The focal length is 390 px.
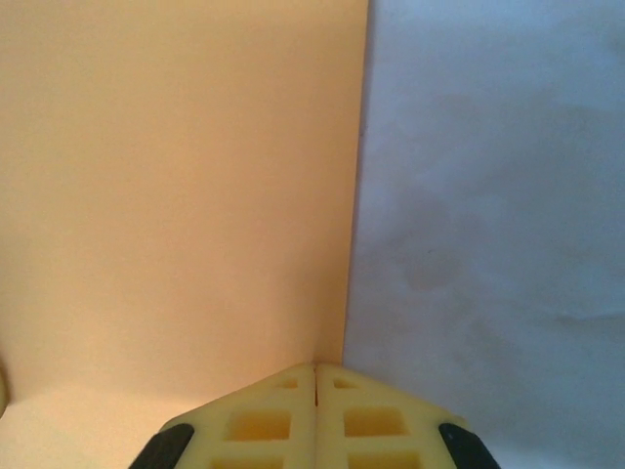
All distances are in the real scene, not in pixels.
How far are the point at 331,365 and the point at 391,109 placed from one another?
0.057 metres

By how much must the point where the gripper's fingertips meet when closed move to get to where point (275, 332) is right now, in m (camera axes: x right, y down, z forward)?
(-0.009, -0.013, -0.002)

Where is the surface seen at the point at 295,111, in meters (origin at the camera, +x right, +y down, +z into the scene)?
(-0.004, -0.026, 0.079)

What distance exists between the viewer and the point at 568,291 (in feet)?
0.240

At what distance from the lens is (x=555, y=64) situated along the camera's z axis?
6.6cm

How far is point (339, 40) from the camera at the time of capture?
74 millimetres

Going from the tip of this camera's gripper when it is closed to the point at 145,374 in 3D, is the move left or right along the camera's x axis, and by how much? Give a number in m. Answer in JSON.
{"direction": "left", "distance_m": 0.047}

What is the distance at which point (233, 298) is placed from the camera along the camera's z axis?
9.2cm

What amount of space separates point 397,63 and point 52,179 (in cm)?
9.0

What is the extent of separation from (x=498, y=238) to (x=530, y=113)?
24mm

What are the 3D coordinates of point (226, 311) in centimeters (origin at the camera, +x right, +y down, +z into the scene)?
(-2.1, 1.8, 9.3)

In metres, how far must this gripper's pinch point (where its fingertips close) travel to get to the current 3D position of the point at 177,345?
0.037

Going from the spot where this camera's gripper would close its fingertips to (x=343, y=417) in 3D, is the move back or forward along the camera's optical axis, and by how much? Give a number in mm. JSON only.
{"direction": "back", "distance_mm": 25}

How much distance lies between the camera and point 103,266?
10.1 centimetres

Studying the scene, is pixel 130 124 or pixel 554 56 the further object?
pixel 130 124

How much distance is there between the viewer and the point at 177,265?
9.4 cm

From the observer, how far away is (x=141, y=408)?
0.357ft

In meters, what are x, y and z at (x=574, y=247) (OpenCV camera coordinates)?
(0.049, 0.002, 0.071)

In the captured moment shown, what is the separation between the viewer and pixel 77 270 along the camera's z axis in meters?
0.104

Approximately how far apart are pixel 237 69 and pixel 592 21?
0.210 ft

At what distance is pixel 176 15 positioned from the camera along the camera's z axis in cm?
8.0

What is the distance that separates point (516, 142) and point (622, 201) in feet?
0.069

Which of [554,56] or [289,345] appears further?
[289,345]

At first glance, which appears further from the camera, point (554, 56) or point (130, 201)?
point (130, 201)

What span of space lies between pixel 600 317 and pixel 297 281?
0.060 metres
